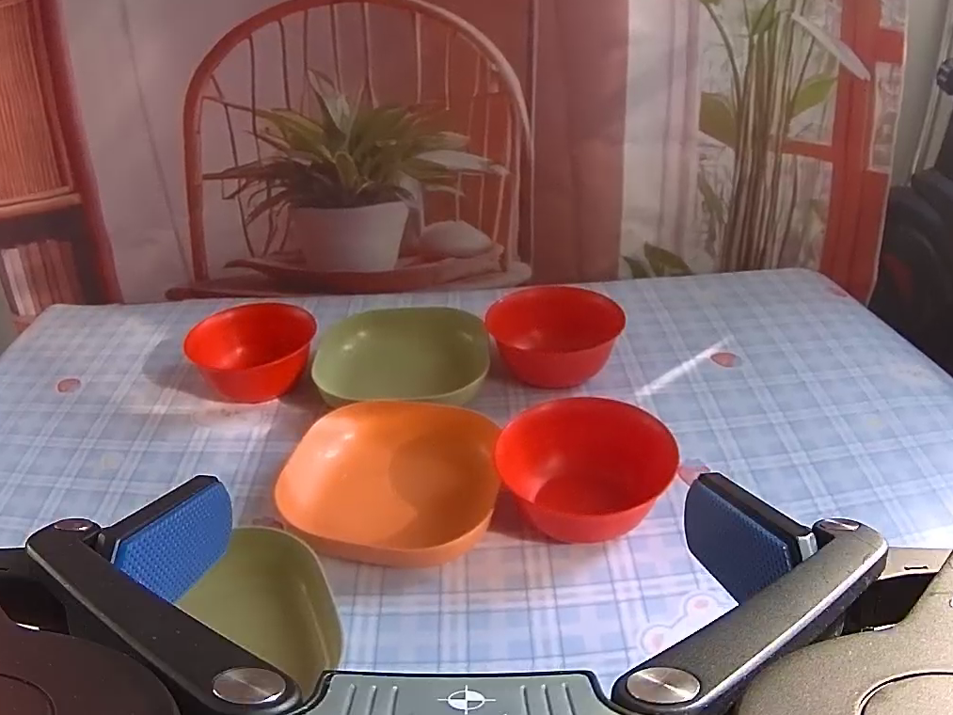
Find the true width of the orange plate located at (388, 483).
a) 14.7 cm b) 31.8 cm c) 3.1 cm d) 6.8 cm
a)
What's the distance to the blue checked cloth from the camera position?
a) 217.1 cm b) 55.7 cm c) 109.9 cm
b)
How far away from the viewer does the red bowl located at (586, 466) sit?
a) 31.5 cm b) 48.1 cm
b)
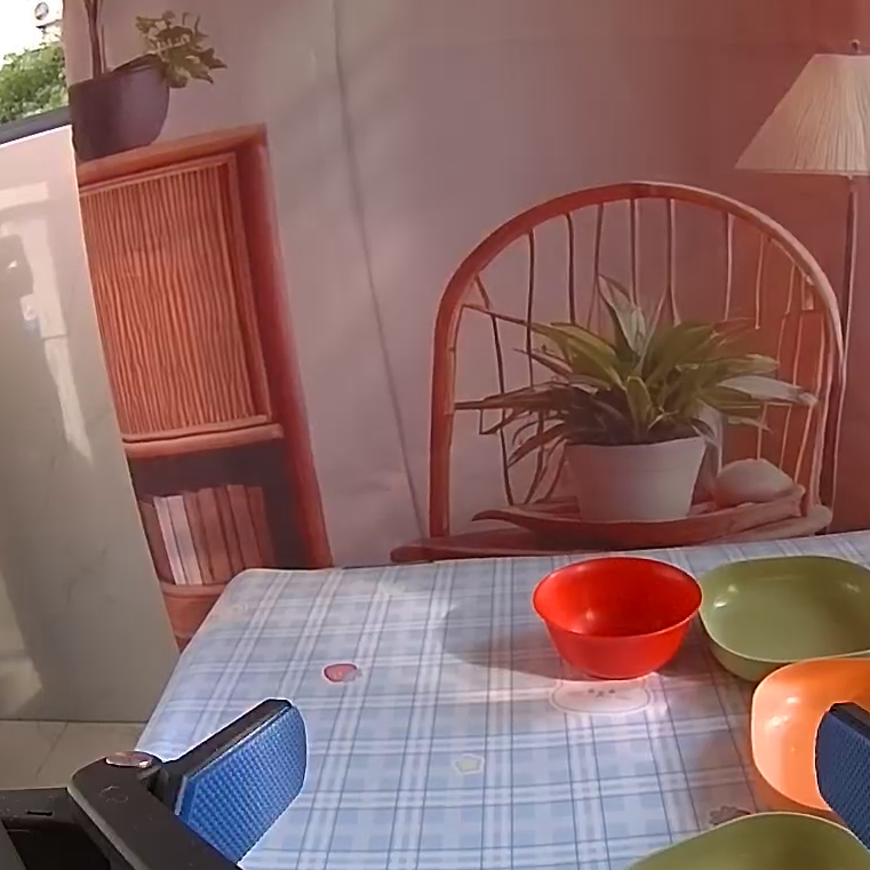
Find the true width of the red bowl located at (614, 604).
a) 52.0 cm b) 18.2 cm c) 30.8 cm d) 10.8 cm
d)
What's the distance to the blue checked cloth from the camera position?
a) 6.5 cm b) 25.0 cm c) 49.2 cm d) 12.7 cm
c)
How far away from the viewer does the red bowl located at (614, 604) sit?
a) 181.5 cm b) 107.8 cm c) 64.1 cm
c)
